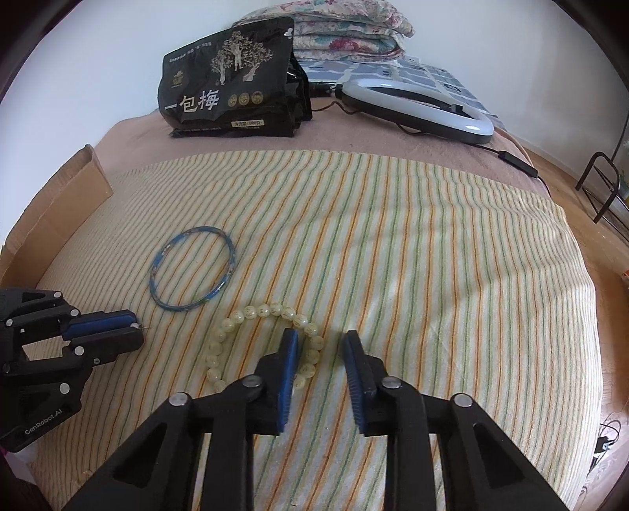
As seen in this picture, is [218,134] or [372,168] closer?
[372,168]

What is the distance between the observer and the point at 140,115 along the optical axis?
19.30 inches

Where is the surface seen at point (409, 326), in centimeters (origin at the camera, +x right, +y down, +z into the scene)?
(5.1, 2.9, 12.5)

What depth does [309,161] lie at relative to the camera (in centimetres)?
20.8

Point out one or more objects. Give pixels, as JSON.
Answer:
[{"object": "ring light", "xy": [420, 105]}]

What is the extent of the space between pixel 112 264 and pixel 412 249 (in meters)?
0.245

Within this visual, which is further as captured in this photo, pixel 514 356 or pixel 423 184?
pixel 423 184

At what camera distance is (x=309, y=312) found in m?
0.132

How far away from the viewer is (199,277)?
0.147 m

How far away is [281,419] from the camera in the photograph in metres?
0.065

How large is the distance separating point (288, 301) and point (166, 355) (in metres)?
0.083

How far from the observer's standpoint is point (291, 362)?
0.093 metres

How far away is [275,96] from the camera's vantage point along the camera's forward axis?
0.211 metres

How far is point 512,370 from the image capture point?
0.102 metres

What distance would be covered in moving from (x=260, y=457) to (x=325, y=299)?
0.308ft

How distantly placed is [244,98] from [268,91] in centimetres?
3.5

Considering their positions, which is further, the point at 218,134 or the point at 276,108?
the point at 218,134

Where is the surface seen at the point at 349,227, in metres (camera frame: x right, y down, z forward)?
(0.022, -0.031, 0.161)
